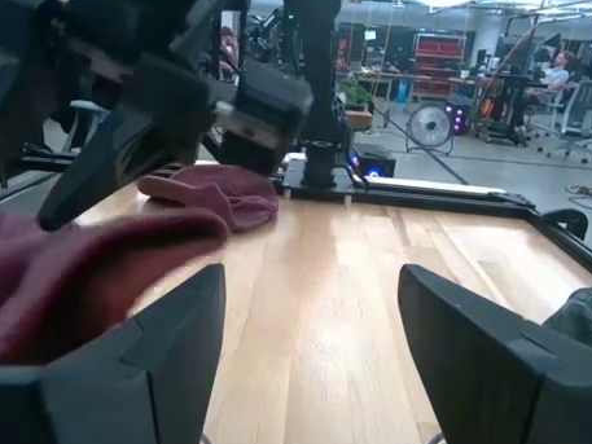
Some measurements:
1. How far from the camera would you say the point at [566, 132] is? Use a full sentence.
Looking through the camera, the point at [566, 132] is about 441.8cm away.
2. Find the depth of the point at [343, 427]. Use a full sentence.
The camera is separated from the point at [343, 427] by 29.5cm.
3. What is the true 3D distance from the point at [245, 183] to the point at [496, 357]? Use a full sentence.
Between the point at [245, 183] and the point at [496, 357], the distance is 65.8cm.
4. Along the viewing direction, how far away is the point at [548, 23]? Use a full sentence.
The distance between the lens and the point at [548, 23] is 415.7cm.
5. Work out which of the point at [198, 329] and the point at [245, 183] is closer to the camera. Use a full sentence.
Of the point at [245, 183] and the point at [198, 329], the one nearer the lens is the point at [198, 329].
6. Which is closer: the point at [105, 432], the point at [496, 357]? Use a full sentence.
Of the point at [105, 432] and the point at [496, 357], the shallower in depth is the point at [105, 432].
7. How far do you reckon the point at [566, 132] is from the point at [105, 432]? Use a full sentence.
From the point at [566, 132] to the point at [105, 432] it is 526.0cm.
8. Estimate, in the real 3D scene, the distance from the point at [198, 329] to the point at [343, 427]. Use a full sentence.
The 3D distance between the point at [198, 329] and the point at [343, 427] comes to 25.3cm.
